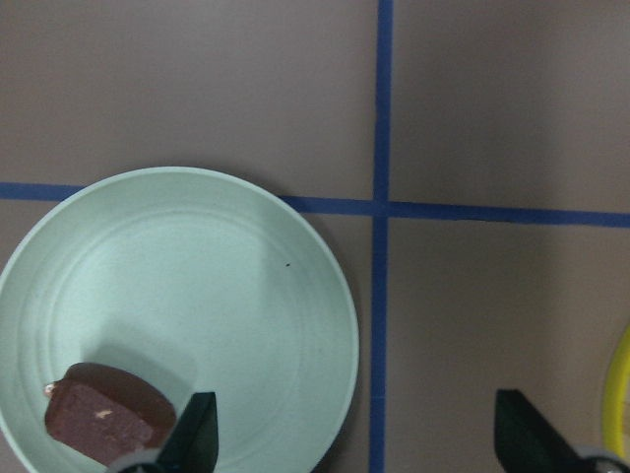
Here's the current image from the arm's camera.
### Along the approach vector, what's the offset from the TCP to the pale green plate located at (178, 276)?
Close to 4.6 inches.

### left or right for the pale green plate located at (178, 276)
The pale green plate located at (178, 276)? left.

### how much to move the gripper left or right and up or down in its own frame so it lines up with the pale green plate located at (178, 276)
The gripper should go 3.8 inches to the left and 0.9 inches up.

